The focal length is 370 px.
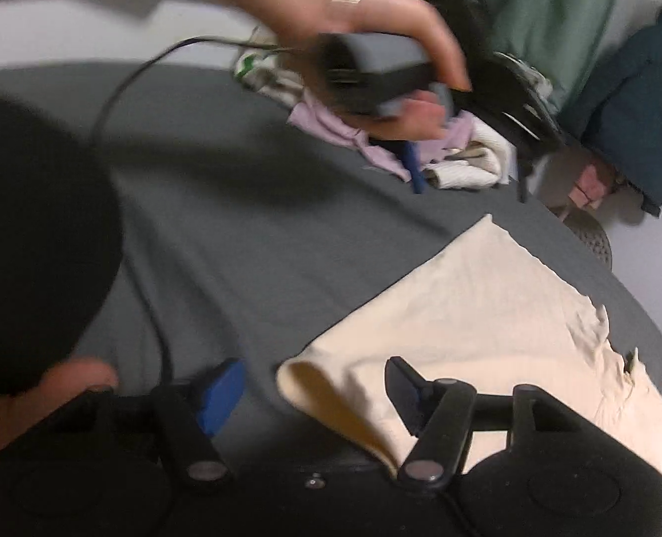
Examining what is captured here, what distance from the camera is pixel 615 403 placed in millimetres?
238

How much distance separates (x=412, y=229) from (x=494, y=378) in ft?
0.50

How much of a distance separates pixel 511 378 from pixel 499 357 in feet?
0.06

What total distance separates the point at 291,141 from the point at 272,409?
28.8 cm

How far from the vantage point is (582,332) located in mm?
300

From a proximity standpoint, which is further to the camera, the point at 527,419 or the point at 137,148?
the point at 137,148

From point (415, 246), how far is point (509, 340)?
106mm

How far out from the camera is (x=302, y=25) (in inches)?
4.81

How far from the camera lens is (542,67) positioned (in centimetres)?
104.7

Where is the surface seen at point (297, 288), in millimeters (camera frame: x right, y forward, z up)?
(-20, 216, -12)

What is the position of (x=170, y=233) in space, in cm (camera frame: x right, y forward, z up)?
(-9.7, 21.0, 2.2)

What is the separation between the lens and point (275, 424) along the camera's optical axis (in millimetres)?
149

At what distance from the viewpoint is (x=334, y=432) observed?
0.15 m

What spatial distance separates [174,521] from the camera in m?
0.04

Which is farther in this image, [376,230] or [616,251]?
[616,251]

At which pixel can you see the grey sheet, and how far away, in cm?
(235,211), 24.7 cm

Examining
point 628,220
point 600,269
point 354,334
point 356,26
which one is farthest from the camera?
point 628,220

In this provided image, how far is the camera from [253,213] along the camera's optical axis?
253 millimetres

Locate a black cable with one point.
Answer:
(155, 323)
